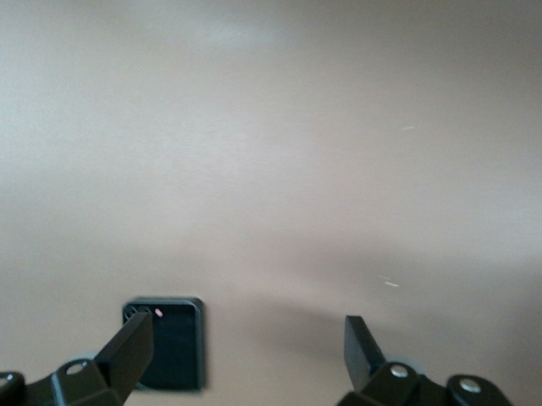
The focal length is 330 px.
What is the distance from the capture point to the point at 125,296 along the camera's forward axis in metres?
0.312

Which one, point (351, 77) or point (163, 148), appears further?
point (163, 148)

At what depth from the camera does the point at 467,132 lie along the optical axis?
0.275 metres

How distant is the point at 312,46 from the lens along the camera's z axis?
0.291 meters

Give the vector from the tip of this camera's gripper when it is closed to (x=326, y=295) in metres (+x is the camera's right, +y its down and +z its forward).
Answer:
(0.058, 0.021, 0.125)

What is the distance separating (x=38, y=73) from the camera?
32.3 centimetres

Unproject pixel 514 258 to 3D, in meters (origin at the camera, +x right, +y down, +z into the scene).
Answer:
(0.201, 0.045, 0.270)

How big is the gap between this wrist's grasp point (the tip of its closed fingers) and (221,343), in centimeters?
15.7

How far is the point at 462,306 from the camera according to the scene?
27.5 centimetres

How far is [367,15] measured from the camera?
0.285 metres

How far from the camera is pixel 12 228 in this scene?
1.070ft

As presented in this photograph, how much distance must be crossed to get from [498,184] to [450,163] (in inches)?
1.68

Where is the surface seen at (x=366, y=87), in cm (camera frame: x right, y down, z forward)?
(8.1, -10.2, 28.5)

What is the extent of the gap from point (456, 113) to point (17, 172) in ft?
1.372

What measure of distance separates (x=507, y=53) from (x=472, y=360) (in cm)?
26.0

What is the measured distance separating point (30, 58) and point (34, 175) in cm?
11.7

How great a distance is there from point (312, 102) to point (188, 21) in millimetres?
141

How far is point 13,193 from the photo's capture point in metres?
0.326

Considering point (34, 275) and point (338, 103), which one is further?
point (34, 275)

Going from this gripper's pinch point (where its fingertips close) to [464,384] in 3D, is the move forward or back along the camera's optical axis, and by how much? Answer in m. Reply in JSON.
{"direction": "back", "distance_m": 0.067}

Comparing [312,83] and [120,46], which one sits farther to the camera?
[120,46]

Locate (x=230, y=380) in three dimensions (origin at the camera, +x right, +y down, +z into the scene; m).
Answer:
(-0.039, 0.162, 0.299)

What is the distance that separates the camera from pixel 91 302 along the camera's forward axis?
316 mm

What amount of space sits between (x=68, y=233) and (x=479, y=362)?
1.288ft

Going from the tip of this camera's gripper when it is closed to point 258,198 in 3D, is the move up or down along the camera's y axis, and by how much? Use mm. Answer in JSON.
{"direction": "up", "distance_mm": 65}
